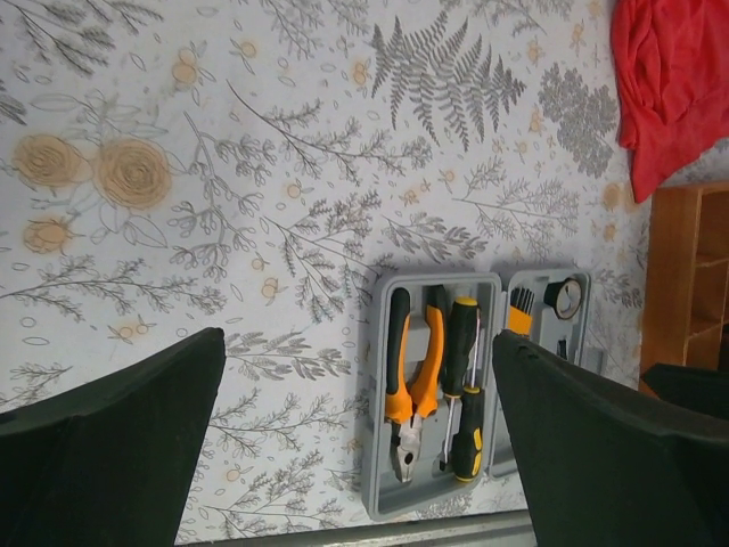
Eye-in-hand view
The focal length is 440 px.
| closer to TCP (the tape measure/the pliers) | the pliers |
